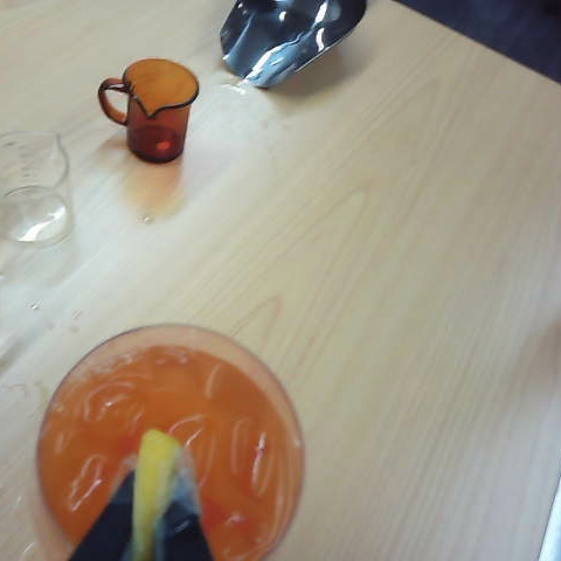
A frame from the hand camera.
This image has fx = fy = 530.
Is the cup at pixel (160, 87)'s width bigger than 0.04 metres? yes
camera to the cup at pixel (160, 87) distance pls 0.420 metres
